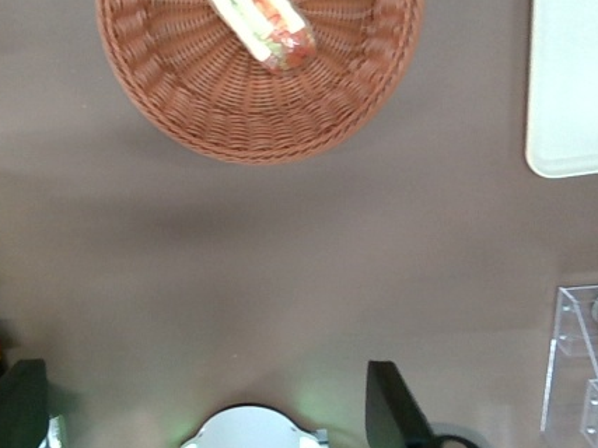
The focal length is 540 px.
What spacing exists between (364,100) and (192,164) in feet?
0.654

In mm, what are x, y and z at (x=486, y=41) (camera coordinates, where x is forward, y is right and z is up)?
(558, 190, 186)

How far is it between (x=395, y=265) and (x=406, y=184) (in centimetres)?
10.3

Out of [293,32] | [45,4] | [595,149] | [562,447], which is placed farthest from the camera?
[562,447]

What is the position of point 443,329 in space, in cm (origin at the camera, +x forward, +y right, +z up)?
(70.5, 17.9, -13.1)

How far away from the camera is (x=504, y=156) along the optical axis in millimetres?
612

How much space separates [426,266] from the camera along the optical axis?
66.5 centimetres

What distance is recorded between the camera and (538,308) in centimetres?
70.0

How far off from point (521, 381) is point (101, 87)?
0.638 m

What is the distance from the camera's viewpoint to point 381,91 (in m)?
0.517

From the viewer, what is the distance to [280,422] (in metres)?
0.721

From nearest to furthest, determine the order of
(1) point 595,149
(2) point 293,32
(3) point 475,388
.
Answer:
1. (2) point 293,32
2. (1) point 595,149
3. (3) point 475,388

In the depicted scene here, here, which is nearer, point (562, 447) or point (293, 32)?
point (293, 32)

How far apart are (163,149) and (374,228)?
257 mm

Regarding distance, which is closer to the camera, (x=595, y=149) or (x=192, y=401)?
(x=595, y=149)

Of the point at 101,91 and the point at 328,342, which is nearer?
the point at 101,91

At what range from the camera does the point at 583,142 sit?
61.1 centimetres

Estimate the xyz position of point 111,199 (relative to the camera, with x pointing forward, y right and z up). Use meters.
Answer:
(0.600, -0.213, 0.028)

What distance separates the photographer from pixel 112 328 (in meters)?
0.673

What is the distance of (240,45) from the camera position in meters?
0.527

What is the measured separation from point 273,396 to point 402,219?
29.6cm

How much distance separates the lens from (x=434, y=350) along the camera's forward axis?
2.354 ft

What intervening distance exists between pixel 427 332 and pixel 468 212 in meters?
0.167
